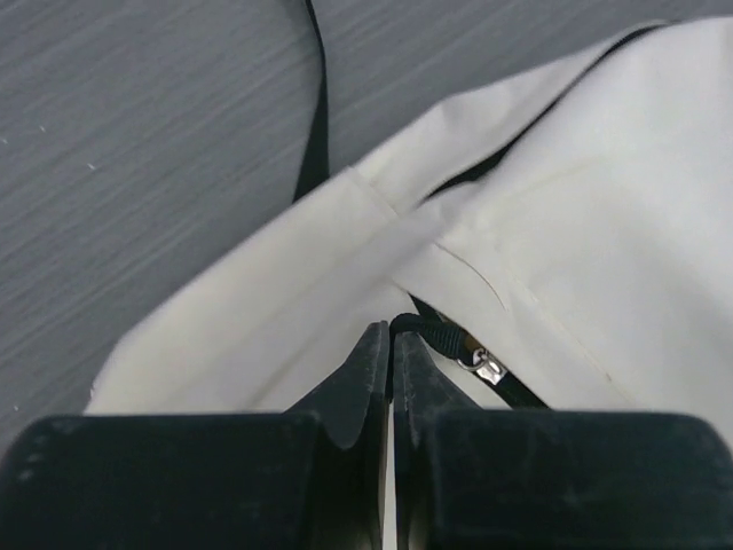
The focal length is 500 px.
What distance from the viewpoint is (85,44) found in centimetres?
29.8

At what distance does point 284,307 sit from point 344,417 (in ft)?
0.483

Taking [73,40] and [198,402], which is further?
[73,40]

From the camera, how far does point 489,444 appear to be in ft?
0.107

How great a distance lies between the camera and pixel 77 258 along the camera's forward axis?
281mm

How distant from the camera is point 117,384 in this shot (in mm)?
230

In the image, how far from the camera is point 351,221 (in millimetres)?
240

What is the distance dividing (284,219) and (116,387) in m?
0.108

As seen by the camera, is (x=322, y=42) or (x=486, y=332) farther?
(x=322, y=42)

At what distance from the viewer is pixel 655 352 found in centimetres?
20.4

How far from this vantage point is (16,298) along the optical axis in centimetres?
27.7

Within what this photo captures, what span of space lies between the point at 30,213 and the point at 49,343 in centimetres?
7.3

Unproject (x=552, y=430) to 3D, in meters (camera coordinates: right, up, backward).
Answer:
(0.013, -0.011, -0.033)

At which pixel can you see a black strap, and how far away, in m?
[317,149], 0.295 m

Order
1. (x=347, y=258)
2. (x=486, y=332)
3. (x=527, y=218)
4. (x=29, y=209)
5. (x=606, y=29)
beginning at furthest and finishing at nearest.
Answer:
(x=606, y=29), (x=29, y=209), (x=347, y=258), (x=527, y=218), (x=486, y=332)

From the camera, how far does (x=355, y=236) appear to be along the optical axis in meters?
0.236

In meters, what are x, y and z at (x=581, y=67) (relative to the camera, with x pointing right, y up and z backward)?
(0.098, 0.095, -0.219)

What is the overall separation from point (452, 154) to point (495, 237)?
5.8 centimetres

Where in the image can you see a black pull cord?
[430,330]
